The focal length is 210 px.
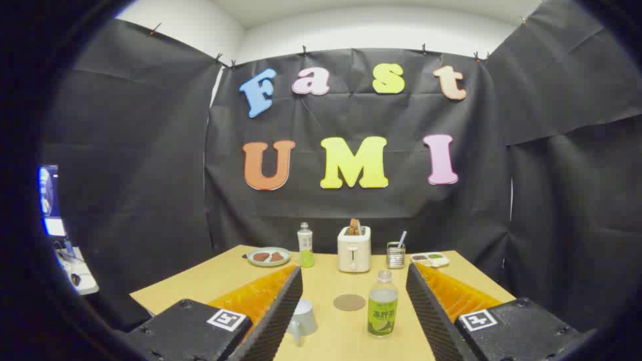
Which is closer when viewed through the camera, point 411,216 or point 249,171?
point 411,216

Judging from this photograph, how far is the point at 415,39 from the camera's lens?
1.043 meters

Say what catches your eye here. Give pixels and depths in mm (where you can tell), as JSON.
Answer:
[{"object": "white toaster", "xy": [353, 248], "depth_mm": 740}, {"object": "small white tray", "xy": [430, 259], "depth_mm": 744}, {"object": "clear bottle", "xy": [383, 306]}, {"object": "wooden table", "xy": [352, 351]}, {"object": "plate", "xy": [268, 257], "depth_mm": 884}, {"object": "round brown coaster", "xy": [350, 302], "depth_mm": 525}]

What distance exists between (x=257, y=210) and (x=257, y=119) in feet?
2.062

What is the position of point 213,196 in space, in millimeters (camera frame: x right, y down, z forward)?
(-701, 116, 1243)

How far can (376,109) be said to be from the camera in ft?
3.584

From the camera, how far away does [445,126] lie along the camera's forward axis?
3.205 ft

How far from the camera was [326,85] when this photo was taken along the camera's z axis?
3.828 feet

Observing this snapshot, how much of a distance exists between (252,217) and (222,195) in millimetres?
262

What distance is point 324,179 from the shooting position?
111.8cm

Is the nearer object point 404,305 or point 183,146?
point 404,305

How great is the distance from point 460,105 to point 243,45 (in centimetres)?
186.2

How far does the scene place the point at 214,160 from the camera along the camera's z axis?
4.089ft

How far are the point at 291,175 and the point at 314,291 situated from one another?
718 mm

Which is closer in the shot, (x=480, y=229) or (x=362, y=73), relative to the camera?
(x=480, y=229)

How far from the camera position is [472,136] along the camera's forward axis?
921 millimetres

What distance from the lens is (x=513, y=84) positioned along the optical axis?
0.672m

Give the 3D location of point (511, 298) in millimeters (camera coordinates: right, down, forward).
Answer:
(498, 383, 304)
